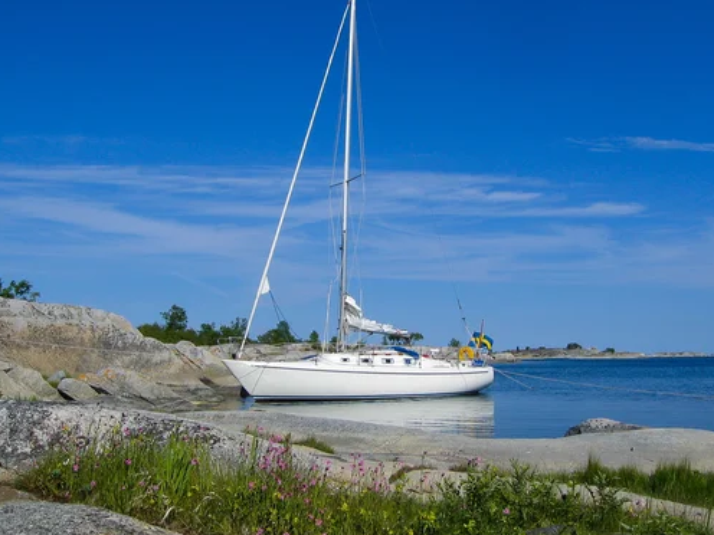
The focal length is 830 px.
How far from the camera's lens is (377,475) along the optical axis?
9.12 m

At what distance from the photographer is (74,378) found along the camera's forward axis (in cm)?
3114

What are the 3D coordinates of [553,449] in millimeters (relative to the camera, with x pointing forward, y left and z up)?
(16468, -3919, -3632)

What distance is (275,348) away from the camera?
71025mm

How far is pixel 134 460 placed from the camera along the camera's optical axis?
6832 millimetres

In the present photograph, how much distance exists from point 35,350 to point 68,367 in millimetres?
1632

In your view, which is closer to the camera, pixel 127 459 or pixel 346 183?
pixel 127 459

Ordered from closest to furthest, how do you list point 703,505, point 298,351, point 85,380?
point 703,505 < point 85,380 < point 298,351

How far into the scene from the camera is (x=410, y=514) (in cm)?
672

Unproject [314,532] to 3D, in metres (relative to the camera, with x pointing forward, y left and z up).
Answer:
(5.74, 0.29, -1.83)

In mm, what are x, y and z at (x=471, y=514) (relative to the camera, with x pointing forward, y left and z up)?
(6141, -848, -1829)

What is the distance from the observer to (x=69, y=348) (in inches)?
1486

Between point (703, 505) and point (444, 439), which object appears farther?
point (444, 439)

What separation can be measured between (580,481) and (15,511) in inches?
304

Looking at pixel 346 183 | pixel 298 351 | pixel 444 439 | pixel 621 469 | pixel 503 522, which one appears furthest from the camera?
pixel 298 351

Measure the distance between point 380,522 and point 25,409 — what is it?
398cm

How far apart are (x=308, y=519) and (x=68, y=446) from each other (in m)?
2.72

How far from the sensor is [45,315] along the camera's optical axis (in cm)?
4219

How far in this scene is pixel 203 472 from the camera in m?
6.70

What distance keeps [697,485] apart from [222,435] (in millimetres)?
6772

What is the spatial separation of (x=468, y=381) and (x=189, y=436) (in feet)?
127

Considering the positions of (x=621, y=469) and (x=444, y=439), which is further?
(x=444, y=439)

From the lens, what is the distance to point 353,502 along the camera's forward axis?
6736 mm
